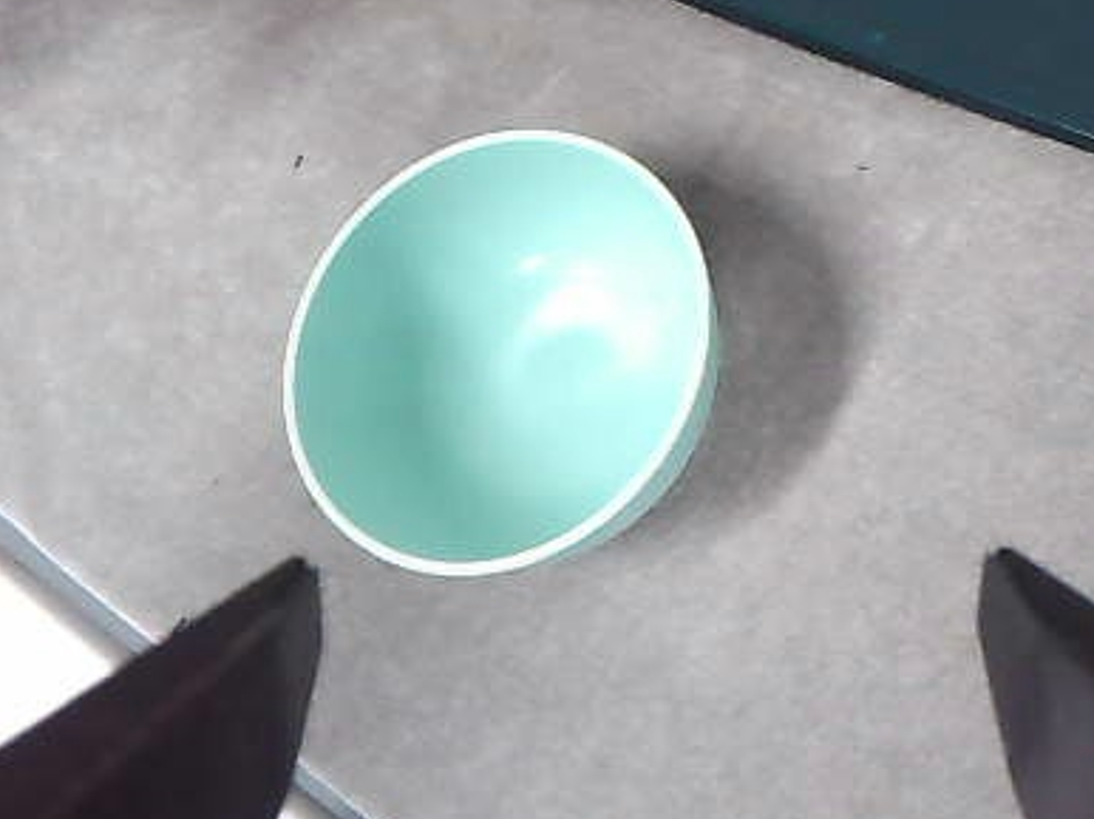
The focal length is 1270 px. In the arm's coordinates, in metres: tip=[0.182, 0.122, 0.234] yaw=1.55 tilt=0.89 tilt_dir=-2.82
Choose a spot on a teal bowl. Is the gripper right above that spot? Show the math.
Teal bowl: pixel (505, 349)
Where the gripper would land: (984, 783)
Gap right in the picture ≈ -0.124 m
Gap up in the picture ≈ 0.120 m
Picture right, in the arm's axes = (cos(yaw), sin(yaw)) = (cos(1.55), sin(1.55)) = (0.021, 1.000)
Picture up, in the arm's axes = (-sin(yaw), cos(yaw)) = (-1.000, 0.021)
Move = gap right × picture right + gap up × picture up = -0.124 × (0.021, 1.000) + 0.120 × (-1.000, 0.021) = (-0.123, -0.121) m
New position = tip + move = (0.182, 0.122) + (-0.123, -0.121) = (0.059, 0.001) m
Length of the move = √((-0.123)² + (-0.121)²) = 0.173 m
Lined up (within 0.02 m)? 0.173 ≥ 0.02, so no
